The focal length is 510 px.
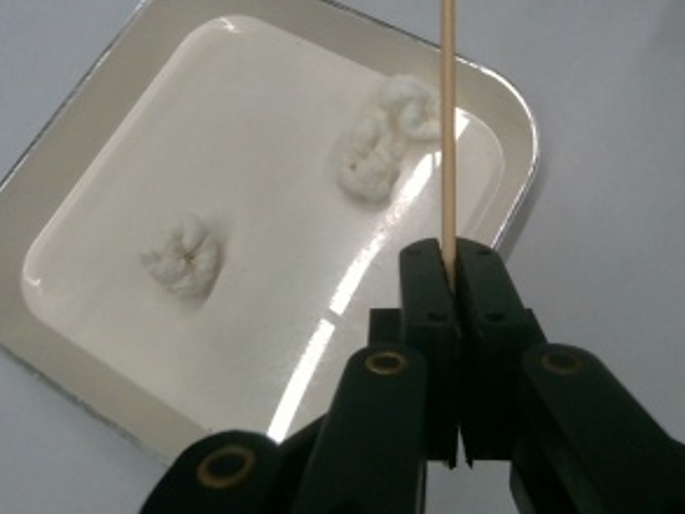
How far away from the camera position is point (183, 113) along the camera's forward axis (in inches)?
7.59

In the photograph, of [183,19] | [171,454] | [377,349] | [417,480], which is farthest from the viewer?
[183,19]

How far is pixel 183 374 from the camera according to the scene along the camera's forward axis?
16.8 cm

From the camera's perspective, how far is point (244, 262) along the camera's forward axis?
0.571 feet

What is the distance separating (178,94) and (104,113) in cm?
2.7

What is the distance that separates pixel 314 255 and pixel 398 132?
5.0 cm

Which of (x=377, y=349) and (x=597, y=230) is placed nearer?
(x=377, y=349)

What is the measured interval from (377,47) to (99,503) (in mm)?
173

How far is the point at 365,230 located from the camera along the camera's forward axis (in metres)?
0.17

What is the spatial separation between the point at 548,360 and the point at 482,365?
1.0cm

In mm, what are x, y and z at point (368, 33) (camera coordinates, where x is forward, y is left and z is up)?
(174, -9, 77)

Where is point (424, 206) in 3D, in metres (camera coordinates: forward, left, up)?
(0.168, -0.028, 0.017)

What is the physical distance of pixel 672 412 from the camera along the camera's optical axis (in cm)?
14.1

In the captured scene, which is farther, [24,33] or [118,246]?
[24,33]

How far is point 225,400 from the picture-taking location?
16.4 centimetres

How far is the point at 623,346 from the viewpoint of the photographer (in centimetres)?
14.8

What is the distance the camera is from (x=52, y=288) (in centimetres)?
18.3

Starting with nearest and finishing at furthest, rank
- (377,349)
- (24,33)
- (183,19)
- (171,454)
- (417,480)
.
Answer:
(417,480)
(377,349)
(171,454)
(183,19)
(24,33)

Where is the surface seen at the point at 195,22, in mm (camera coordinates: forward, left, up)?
(198, 56, 90)

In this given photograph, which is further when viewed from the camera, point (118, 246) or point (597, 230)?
point (118, 246)

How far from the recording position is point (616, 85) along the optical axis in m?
0.17

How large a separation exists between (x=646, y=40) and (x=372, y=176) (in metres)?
0.11

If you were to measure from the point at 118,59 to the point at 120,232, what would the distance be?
0.201ft
